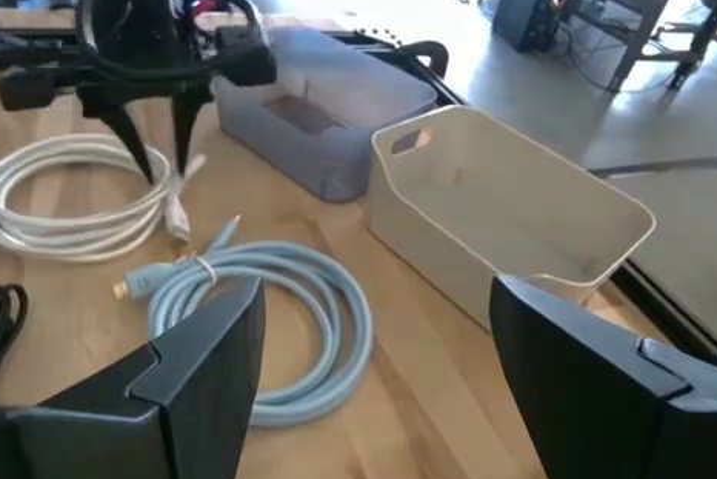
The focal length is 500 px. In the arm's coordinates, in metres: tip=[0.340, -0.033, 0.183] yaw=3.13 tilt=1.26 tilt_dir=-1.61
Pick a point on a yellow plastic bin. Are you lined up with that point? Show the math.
Yellow plastic bin: at (486, 208)
Spot straight below the gripper: below the picture
Gap right in the picture ~ 0.147 m
Gap up in the picture ~ 0.304 m
Picture right, in the arm's axes = (cos(yaw), sin(yaw)) = (cos(3.13), sin(3.13)) = (-1.000, 0.012)
Picture up, in the arm's axes = (-sin(yaw), cos(yaw)) = (-0.012, -1.000)
Move = gap right * picture right + gap up * picture up = 0.147 * (-1.000, 0.012) + 0.304 * (-0.012, -1.000) = (-0.151, -0.302) m
Target = tip + move = (0.340, -0.033) + (-0.151, -0.302) = (0.189, -0.335) m
Length of the move = sqrt((-0.151)**2 + (-0.302)**2) = 0.338 m
Lined up (within 0.02 m)? 0.338 >= 0.02, so no
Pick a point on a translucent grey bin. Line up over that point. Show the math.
Translucent grey bin: at (319, 136)
Spot straight below the gripper: below the picture
Gap right in the picture ~ -0.017 m
Gap up in the picture ~ 0.302 m
Picture right, in the arm's axes = (cos(yaw), sin(yaw)) = (cos(3.13), sin(3.13)) = (-1.000, 0.012)
Picture up, in the arm's axes = (-sin(yaw), cos(yaw)) = (-0.012, -1.000)
Move = gap right * picture right + gap up * picture up = -0.017 * (-1.000, 0.012) + 0.302 * (-0.012, -1.000) = (0.013, -0.302) m
Target = tip + move = (0.340, -0.033) + (0.013, -0.302) = (0.353, -0.335) m
Length of the move = sqrt(0.013**2 + (-0.302)**2) = 0.302 m
Lined up to begin with (within 0.02 m)? 0.302 >= 0.02, so no
